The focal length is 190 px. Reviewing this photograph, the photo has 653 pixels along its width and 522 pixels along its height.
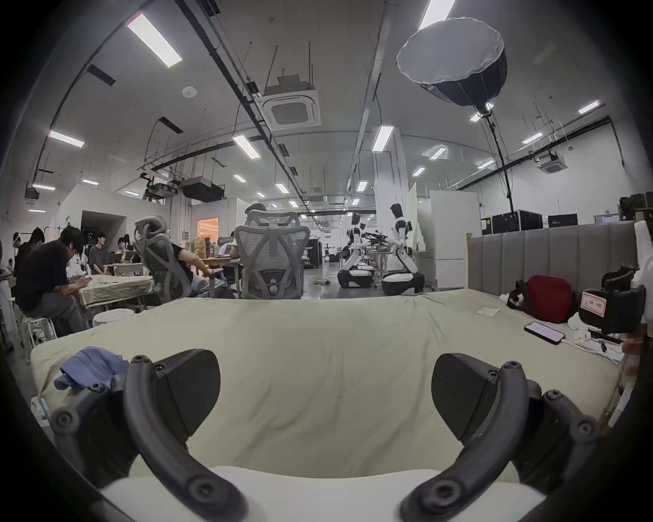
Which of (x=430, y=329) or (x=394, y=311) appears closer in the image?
(x=430, y=329)

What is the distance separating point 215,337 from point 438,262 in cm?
327.9

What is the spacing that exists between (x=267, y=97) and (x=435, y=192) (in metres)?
3.211

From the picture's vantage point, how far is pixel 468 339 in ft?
1.489

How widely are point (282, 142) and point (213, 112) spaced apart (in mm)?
2669

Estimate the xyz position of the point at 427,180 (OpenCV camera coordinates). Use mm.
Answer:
(3926, -3165, 6544)

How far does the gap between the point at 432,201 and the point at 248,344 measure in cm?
335.2

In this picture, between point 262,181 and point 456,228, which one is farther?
point 262,181

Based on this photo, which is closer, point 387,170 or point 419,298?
point 419,298

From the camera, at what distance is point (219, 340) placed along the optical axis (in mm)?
535

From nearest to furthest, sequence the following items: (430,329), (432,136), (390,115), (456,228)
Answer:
(430,329), (456,228), (390,115), (432,136)

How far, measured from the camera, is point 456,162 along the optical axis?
587.3 centimetres

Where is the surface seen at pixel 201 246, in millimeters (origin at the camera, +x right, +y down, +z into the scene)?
(-1481, -173, 1981)

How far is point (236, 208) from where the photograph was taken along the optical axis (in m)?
6.389

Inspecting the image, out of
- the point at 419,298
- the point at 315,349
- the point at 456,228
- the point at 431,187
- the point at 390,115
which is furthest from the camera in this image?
the point at 431,187

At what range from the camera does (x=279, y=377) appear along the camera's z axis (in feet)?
1.217

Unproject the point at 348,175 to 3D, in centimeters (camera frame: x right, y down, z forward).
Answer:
(86.3, -352.4, 737.6)

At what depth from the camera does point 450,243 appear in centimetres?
285.2

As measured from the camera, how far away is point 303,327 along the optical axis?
0.679 meters

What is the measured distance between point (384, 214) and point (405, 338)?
18.488 ft

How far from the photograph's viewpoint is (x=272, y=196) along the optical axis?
25.178 ft

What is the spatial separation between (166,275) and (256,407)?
163.8 centimetres

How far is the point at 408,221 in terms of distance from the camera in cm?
294.0
